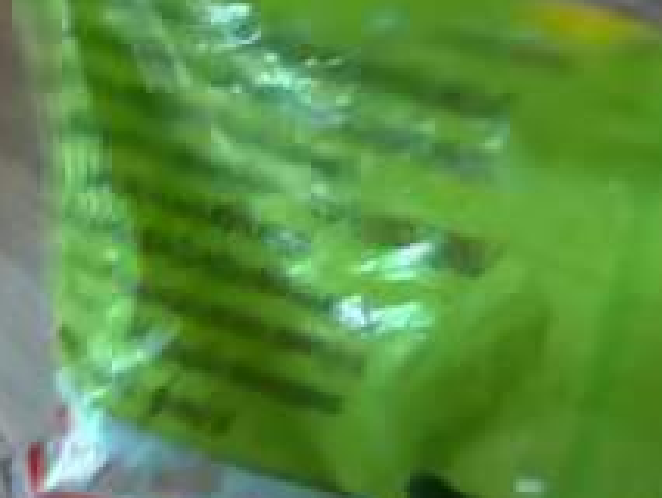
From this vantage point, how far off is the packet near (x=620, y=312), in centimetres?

8.9 cm

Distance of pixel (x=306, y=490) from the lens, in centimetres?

10.2 cm

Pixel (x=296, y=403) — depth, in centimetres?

10.1 cm

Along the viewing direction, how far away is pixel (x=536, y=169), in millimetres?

91 mm

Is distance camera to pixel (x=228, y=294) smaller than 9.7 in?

Yes

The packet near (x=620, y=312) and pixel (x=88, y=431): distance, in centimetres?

5.5 cm

